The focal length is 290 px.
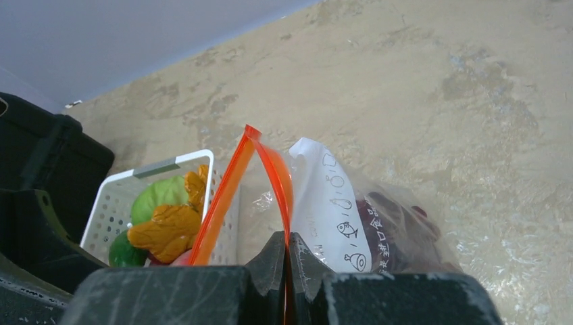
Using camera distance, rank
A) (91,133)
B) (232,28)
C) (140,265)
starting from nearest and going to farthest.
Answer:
(140,265) → (232,28) → (91,133)

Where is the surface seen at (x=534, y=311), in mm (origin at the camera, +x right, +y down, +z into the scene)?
(210, 125, 250)

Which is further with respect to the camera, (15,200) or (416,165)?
(416,165)

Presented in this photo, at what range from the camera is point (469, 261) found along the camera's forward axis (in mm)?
285

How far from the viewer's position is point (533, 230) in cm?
27.6

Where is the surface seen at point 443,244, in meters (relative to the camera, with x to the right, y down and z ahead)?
(0.156, 0.080, 0.300)

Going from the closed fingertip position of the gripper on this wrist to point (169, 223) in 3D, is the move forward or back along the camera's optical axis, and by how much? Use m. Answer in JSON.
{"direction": "forward", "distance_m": 0.196}

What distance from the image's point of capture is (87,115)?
759 millimetres

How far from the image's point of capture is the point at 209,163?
36.8 centimetres

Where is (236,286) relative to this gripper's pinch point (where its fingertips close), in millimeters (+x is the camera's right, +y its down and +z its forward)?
(-4, -22, -111)

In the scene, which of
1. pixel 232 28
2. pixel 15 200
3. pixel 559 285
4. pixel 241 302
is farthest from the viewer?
pixel 232 28

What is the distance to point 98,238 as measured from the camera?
0.406 metres

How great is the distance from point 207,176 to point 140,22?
465 millimetres

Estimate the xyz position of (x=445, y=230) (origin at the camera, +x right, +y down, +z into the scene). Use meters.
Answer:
(0.162, 0.067, 0.306)

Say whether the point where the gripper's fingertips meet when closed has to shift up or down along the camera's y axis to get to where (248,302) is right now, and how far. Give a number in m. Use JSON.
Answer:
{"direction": "up", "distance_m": 0.017}

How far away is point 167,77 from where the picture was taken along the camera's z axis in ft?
2.228

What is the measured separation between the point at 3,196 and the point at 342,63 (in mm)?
436

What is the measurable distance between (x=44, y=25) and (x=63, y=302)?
2.509 feet

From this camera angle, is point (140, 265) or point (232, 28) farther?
point (232, 28)

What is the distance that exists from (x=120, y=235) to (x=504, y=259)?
42.2 centimetres

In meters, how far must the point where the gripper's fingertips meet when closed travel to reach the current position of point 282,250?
0.036

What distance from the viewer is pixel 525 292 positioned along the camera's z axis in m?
0.258

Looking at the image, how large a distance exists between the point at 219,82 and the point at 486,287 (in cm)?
53.3

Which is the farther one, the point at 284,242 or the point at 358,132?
the point at 358,132

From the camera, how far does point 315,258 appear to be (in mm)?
102

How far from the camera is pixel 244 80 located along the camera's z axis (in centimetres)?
55.7

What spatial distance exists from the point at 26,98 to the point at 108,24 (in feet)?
1.205
